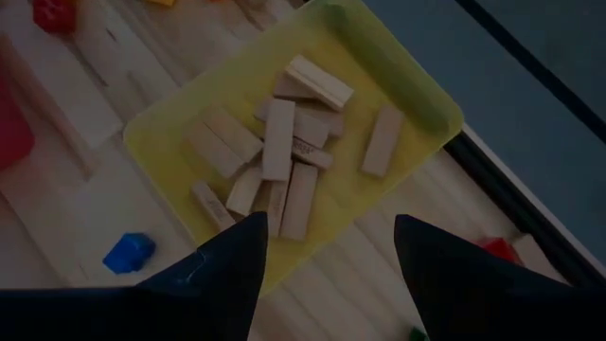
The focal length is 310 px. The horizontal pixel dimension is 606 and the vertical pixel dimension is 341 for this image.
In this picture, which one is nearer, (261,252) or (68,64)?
(261,252)

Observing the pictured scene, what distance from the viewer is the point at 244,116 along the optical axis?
0.335 m

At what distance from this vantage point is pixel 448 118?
0.293m

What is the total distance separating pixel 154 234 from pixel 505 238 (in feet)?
1.192

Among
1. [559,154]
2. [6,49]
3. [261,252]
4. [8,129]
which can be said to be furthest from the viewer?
[559,154]

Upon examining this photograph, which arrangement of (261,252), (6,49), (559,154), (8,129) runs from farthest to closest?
(559,154)
(6,49)
(8,129)
(261,252)

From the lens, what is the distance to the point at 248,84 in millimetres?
341

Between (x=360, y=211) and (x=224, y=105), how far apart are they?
0.185 metres

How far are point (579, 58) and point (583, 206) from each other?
0.680m

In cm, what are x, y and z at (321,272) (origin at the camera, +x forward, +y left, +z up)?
(30.8, -1.6, -10.1)

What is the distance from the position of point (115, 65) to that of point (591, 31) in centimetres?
193.5

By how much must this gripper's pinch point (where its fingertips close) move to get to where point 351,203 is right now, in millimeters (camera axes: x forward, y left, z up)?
(213, -38, -15)

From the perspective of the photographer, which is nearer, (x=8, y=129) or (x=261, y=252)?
(x=261, y=252)

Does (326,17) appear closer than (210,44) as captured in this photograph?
Yes

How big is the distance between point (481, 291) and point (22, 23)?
19.54 inches

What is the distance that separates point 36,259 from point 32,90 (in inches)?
7.11

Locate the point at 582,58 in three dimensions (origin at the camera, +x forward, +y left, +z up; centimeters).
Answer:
(137.7, -125.2, 51.1)

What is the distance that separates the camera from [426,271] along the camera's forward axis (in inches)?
3.29

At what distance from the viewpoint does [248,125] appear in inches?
13.04

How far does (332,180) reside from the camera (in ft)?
1.069

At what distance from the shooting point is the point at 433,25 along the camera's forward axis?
1.373m

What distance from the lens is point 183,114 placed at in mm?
311

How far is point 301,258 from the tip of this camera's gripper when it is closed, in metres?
0.211

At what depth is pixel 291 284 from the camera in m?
0.305

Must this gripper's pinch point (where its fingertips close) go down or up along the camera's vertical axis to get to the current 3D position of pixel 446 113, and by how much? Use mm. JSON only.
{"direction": "up", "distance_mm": 74}

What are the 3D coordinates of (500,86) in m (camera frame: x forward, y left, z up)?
(1.327, -0.849, 0.369)

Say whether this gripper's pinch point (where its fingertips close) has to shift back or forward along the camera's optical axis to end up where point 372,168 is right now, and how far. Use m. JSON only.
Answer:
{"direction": "forward", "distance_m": 0.206}
